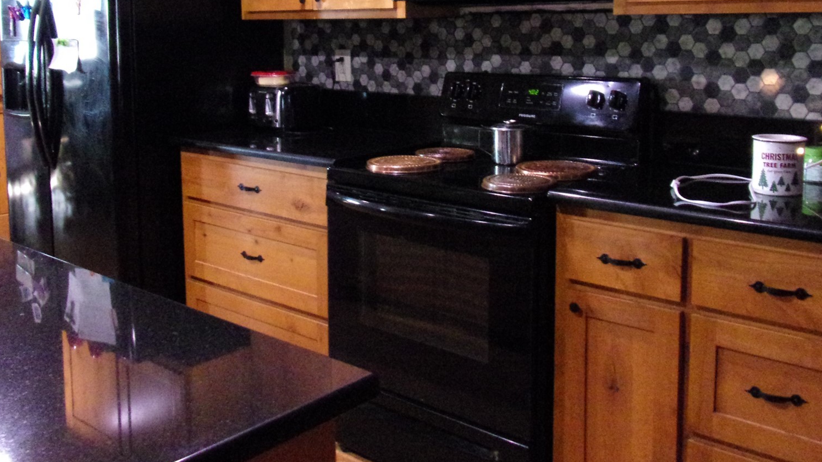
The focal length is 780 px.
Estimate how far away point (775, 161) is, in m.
1.949
